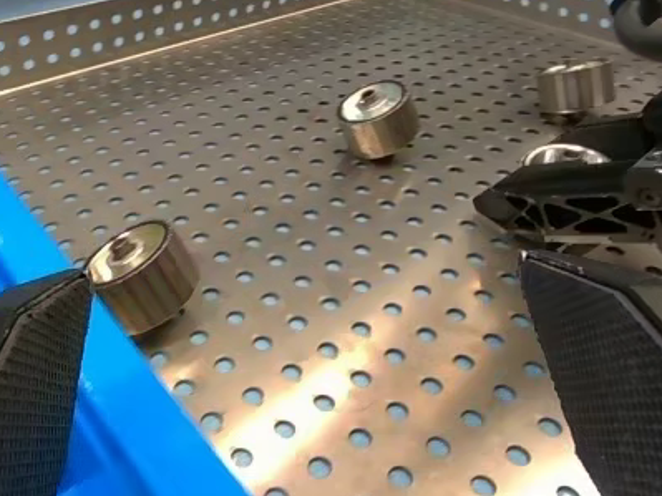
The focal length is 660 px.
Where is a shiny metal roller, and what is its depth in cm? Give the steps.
Location: (377, 113)
Edges: (344, 133), (414, 107)
Apparent size = sqrt((414 - 344)**2 + (133 - 107)**2) = 75 px
Actual size ~ 3.5 cm
Depth = focal length * actual size / apparent size = 660 * 3.5 / 75 = 30.8 cm
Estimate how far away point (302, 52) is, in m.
0.428
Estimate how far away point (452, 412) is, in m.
0.195
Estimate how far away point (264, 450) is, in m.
0.186
